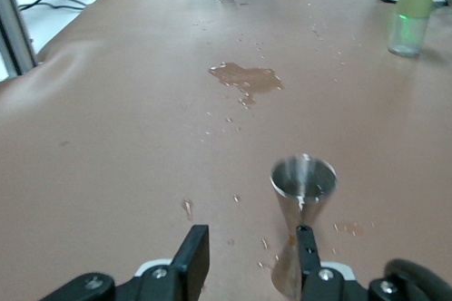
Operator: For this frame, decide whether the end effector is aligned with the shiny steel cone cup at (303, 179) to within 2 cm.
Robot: no
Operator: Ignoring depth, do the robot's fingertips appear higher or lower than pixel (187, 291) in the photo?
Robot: higher
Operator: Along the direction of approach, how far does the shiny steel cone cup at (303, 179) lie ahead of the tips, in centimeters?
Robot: approximately 10.7 cm
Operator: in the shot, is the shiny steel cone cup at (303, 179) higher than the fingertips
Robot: yes
